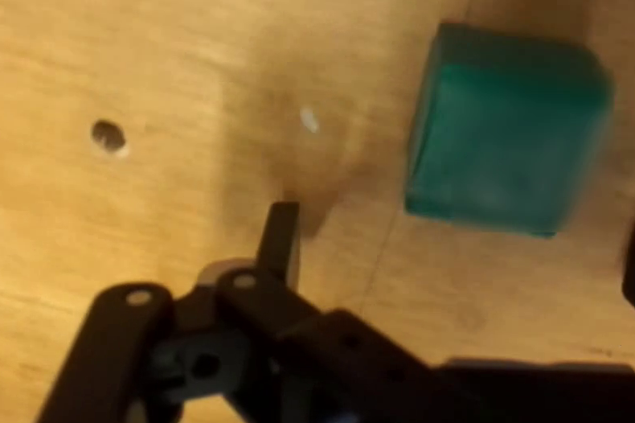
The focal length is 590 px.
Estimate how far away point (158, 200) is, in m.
0.159
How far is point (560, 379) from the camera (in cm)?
9.1
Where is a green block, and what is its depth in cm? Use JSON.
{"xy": [506, 138], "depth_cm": 11.3}
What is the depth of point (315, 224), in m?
0.159
